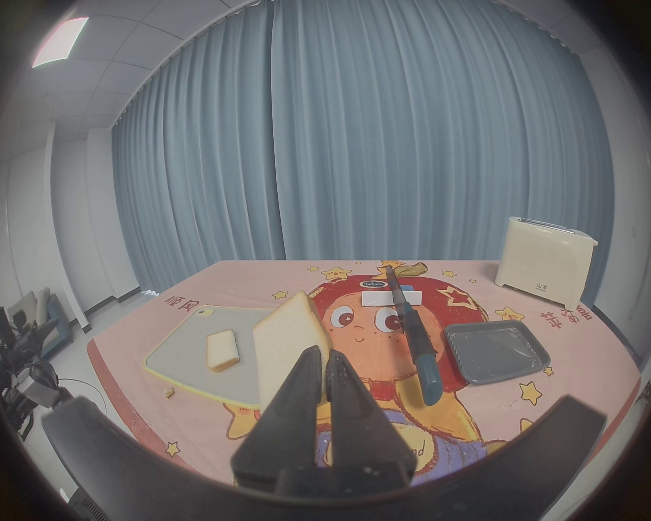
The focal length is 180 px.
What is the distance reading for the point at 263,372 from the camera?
0.313 feet

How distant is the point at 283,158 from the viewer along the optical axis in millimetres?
938

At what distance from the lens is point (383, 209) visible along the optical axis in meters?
0.94

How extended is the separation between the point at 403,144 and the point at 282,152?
0.69 meters

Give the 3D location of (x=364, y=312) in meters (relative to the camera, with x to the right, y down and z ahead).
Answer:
(0.072, 0.095, 0.313)

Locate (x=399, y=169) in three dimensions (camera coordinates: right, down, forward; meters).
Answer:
(0.398, -0.491, 0.842)

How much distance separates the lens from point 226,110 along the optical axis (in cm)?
90.5

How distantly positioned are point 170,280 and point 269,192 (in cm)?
181.4

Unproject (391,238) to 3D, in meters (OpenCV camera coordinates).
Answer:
(0.387, -0.128, 0.986)

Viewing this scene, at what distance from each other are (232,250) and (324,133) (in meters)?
1.07

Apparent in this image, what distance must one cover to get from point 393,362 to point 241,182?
1246mm

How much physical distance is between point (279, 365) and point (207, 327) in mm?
284

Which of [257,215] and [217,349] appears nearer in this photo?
[217,349]

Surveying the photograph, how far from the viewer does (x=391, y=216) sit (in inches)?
37.07

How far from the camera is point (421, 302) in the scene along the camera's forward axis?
0.31 meters

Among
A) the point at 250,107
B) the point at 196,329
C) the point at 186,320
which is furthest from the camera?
the point at 250,107

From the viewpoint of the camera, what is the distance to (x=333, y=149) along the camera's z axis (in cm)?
92.2

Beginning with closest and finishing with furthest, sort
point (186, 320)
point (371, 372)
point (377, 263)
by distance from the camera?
point (371, 372), point (186, 320), point (377, 263)

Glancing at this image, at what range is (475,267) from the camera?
16.59 inches

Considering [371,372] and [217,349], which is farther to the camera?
[217,349]

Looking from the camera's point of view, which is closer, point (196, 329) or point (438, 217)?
point (196, 329)

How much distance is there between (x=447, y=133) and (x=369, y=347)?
1.10 metres

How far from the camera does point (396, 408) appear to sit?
145 millimetres
